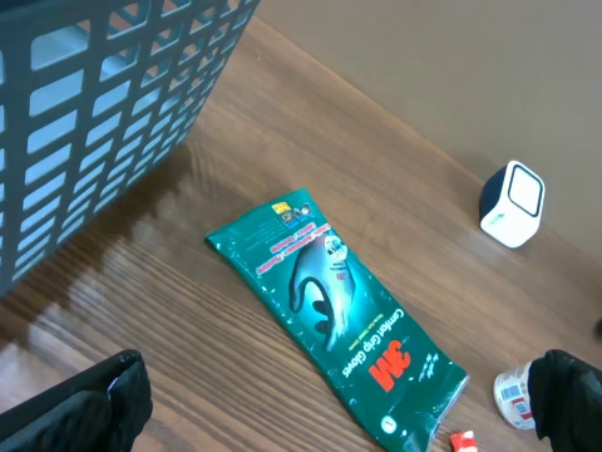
fingers to the grey grid at (x=11, y=234) forward along the approach axis = 134 mm
the grey grid at (x=11, y=234) lateral displacement from the gripper axis = 191 mm left
